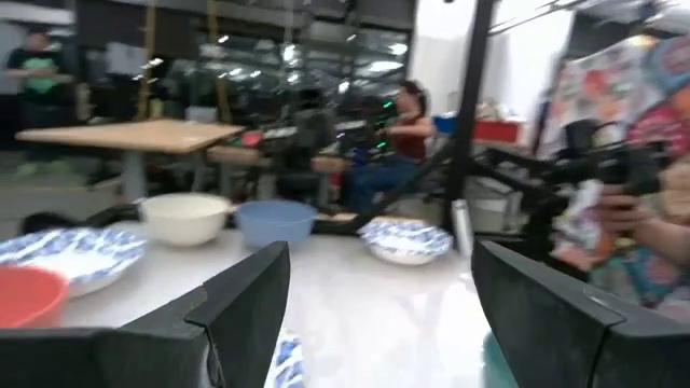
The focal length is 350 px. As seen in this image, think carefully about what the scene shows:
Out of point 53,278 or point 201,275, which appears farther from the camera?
point 201,275

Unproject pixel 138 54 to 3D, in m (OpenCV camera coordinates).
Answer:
(-1.948, -1.322, 3.217)

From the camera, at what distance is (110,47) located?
316.5 centimetres

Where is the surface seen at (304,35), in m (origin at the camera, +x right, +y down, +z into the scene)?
(-0.453, -1.687, 3.635)

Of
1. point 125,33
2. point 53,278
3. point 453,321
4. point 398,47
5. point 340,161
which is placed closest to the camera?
point 53,278

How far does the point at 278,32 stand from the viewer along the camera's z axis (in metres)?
3.50

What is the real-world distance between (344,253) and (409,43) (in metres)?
3.56

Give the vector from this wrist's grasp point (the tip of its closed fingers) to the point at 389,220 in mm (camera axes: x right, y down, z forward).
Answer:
(83, 34, 675)

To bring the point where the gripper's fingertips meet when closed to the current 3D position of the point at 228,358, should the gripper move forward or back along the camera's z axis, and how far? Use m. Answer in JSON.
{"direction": "back", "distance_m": 0.044}

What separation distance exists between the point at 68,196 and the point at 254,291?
410.7cm

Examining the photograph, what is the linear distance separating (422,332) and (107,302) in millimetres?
410

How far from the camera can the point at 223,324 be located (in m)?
0.06

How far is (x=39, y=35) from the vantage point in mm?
3036

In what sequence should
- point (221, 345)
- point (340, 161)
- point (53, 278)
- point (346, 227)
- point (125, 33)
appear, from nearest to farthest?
point (221, 345) < point (53, 278) < point (340, 161) < point (346, 227) < point (125, 33)

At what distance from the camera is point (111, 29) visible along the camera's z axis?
3.15 meters

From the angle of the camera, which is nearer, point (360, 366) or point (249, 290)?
point (249, 290)

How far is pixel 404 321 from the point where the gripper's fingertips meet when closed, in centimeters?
42.6

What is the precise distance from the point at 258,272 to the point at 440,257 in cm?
75.0

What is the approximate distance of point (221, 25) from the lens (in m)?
3.37

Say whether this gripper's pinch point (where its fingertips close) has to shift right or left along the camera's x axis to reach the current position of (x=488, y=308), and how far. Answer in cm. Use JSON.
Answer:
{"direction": "right", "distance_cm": 2.9}

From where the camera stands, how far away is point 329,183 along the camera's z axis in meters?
0.73

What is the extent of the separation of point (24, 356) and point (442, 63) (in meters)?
4.14

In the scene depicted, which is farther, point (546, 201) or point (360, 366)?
point (546, 201)

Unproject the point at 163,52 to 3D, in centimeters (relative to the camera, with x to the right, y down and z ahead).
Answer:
(-175.0, -136.8, 328.4)

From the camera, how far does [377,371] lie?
38.5cm

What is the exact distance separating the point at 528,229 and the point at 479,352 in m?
0.51

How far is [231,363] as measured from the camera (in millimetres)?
67
